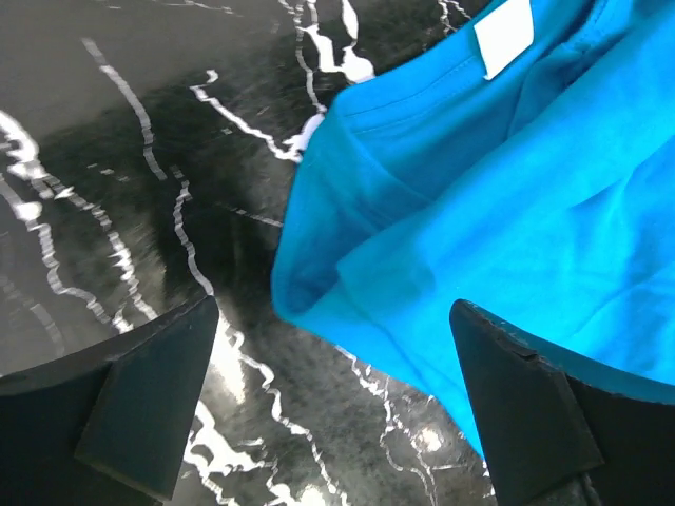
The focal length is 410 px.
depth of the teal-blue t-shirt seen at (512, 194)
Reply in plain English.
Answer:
Looking through the camera, the teal-blue t-shirt seen at (512, 194) is about 0.157 metres away.
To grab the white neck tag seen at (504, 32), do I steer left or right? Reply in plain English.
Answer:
In this image, the white neck tag seen at (504, 32) sits on the gripper's right.
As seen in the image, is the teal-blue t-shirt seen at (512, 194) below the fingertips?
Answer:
No.
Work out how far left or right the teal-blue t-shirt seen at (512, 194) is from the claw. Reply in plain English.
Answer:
Lining my fingers up with the teal-blue t-shirt seen at (512, 194) takes a sideways move of 0.068 metres to the right.
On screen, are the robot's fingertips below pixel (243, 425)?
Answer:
No.
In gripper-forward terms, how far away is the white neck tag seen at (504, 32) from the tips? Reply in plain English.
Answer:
Only counting the approach direction, the white neck tag seen at (504, 32) is forward of the fingertip plane by 0.099 metres.
